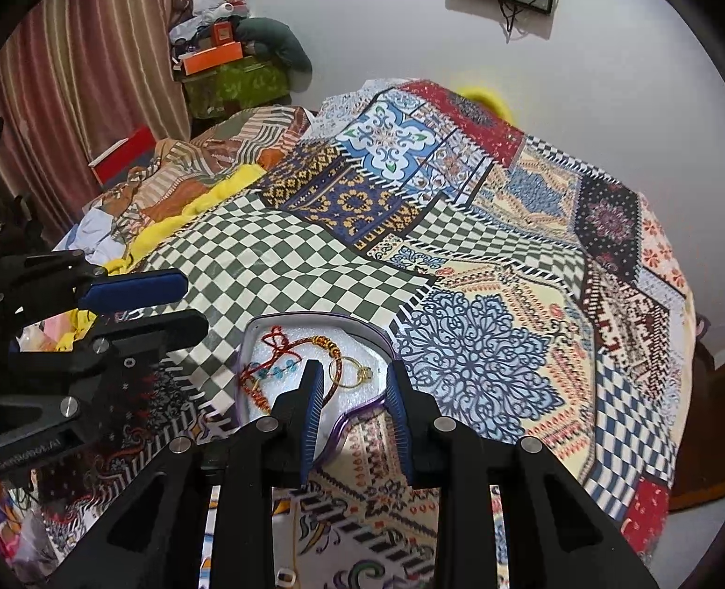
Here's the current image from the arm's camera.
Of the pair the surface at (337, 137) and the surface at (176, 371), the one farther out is the surface at (337, 137).
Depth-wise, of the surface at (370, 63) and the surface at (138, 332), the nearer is the surface at (138, 332).
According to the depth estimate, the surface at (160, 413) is 17cm from the camera.
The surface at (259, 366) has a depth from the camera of 17cm.
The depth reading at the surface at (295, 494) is 14cm.
